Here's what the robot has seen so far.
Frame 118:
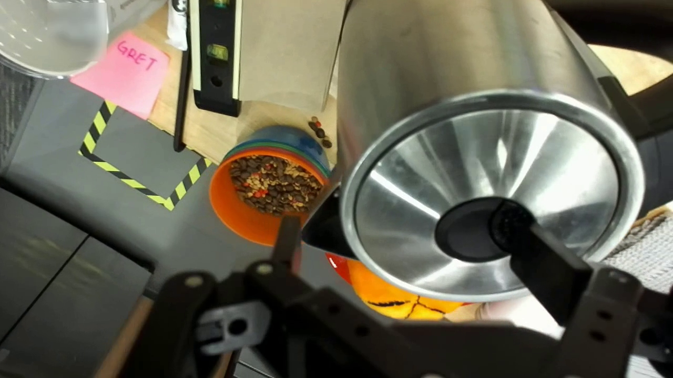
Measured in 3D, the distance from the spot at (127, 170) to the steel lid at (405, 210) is 1.998 m.
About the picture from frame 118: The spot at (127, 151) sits 1.791 m from the camera.
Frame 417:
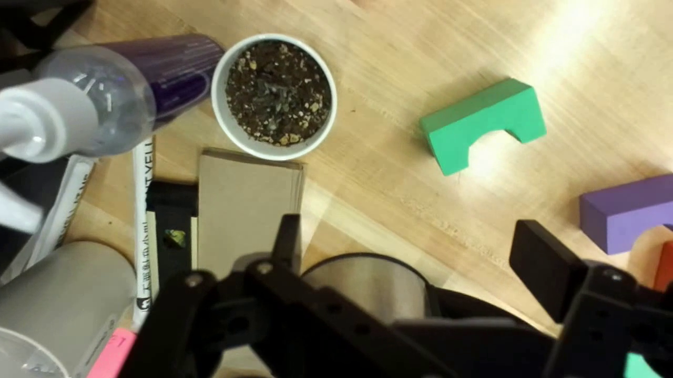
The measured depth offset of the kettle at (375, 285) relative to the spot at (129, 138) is 0.151 m.
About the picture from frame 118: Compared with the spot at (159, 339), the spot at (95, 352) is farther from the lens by 2.004 m.
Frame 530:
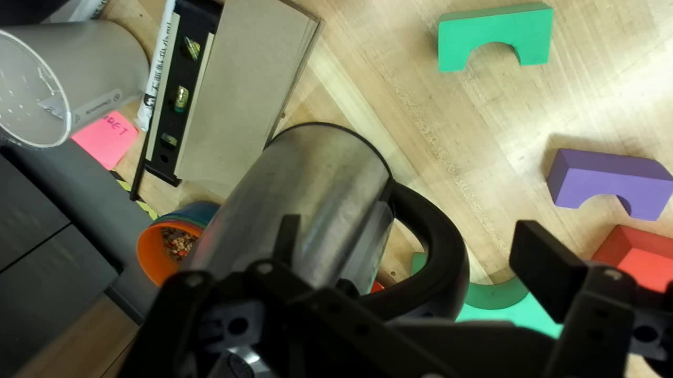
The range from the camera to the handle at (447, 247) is 0.273 m.
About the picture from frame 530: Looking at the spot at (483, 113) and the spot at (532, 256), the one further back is the spot at (483, 113).
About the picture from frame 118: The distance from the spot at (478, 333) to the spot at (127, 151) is 1.986 m.
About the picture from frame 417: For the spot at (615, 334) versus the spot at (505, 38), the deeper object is the spot at (505, 38).
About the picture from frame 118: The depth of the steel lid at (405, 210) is 0.157 m.
